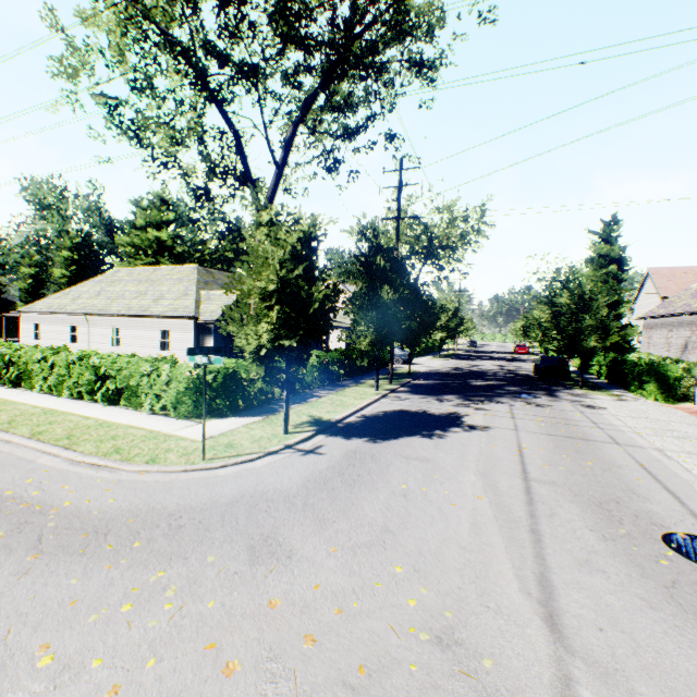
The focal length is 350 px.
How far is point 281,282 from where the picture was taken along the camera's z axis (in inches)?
335

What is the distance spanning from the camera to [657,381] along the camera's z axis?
17.0 metres

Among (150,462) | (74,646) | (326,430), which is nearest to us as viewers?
(74,646)

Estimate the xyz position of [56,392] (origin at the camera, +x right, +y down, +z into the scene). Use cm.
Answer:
(-1091, 165, 1300)

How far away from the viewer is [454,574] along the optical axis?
4.45m

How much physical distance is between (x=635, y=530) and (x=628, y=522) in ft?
0.99

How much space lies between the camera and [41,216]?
58000mm

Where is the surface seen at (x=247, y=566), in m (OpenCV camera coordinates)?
(-1.28, 2.78, 4.43)

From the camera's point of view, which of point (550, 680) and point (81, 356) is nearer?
point (550, 680)

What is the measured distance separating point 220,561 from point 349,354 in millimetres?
18388

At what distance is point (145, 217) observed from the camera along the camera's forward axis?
5691cm

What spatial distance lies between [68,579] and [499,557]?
544 cm

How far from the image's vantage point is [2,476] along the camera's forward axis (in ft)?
22.0

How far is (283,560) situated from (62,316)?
1294 inches

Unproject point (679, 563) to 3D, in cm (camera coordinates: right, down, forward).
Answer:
(459, 299, 484)

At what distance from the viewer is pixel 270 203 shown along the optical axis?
1702 cm

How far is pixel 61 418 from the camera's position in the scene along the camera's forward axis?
10.3 m

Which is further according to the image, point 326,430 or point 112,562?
point 326,430

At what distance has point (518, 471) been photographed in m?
7.95

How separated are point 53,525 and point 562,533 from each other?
25.4ft

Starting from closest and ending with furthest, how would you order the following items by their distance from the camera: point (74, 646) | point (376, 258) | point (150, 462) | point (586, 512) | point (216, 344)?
point (74, 646) < point (586, 512) < point (150, 462) < point (376, 258) < point (216, 344)

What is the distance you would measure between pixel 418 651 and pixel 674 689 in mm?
2230

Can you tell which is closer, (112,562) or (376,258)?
(112,562)
